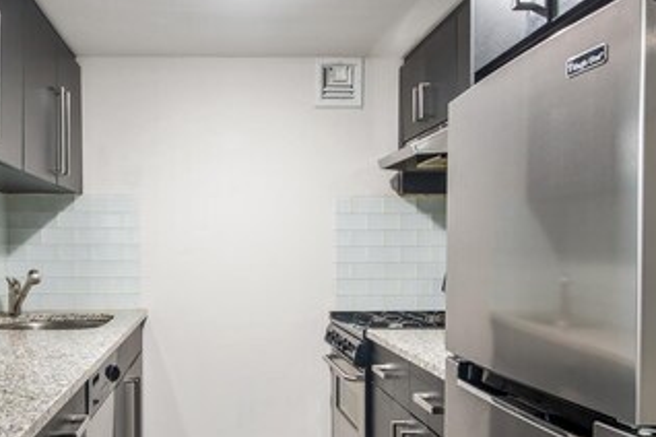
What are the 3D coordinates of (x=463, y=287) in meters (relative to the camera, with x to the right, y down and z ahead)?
(0.29, 0.16, 1.40)

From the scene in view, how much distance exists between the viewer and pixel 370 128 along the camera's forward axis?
119 inches

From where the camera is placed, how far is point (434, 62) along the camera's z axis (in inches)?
99.9

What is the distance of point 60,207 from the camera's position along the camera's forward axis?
2.72 meters

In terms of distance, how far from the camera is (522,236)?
3.84ft

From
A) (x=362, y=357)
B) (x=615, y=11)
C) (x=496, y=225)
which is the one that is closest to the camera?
(x=615, y=11)

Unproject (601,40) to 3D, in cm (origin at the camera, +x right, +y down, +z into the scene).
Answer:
(39, -26, 99)

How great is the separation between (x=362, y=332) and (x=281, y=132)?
114 centimetres

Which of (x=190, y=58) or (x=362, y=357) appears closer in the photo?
(x=362, y=357)

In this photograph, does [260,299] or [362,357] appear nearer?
[362,357]

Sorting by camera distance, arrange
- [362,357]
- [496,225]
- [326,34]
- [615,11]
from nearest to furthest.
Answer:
[615,11] < [496,225] < [362,357] < [326,34]

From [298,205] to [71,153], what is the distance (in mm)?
1109

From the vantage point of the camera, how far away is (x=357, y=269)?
9.76ft

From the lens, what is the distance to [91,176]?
2754 millimetres

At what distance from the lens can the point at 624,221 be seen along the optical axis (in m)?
0.92

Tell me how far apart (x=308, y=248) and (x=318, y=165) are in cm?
41

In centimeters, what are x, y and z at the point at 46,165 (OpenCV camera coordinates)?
(-111, -21, 217)

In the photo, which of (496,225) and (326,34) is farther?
(326,34)

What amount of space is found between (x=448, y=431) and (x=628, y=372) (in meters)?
0.62

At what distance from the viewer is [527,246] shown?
116 centimetres

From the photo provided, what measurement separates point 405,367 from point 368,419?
44cm

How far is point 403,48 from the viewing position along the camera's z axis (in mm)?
2897

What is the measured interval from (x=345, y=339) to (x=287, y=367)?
1.71ft
